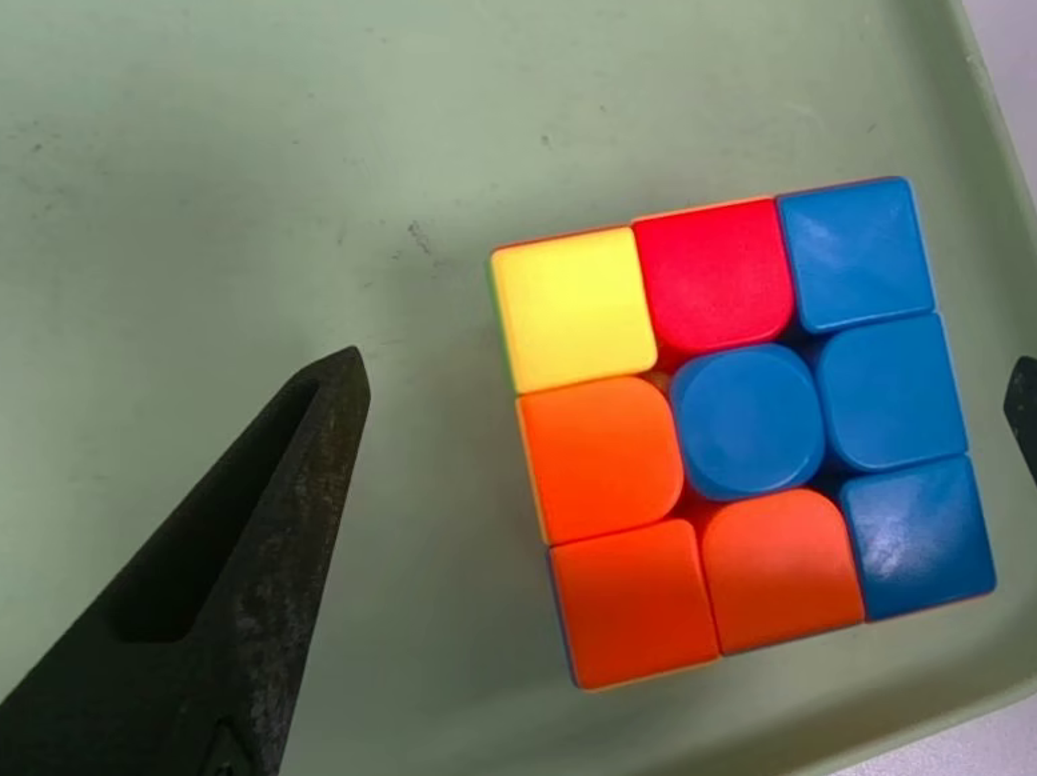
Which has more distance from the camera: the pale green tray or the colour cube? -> the pale green tray
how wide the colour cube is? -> 5.5 cm
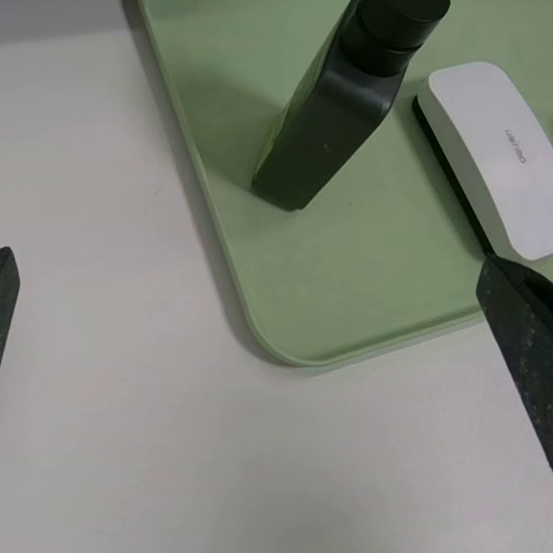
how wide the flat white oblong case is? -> 6.2 cm
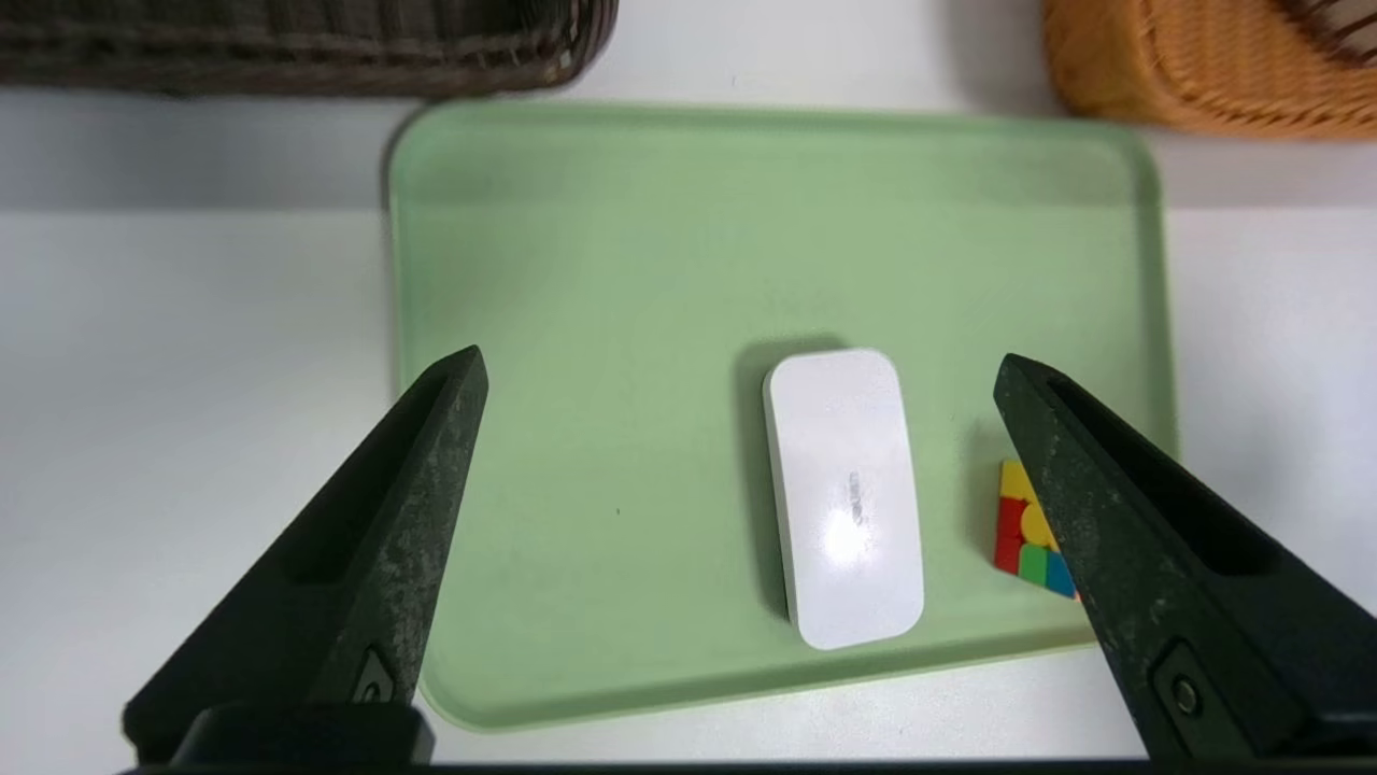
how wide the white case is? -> 6.4 cm
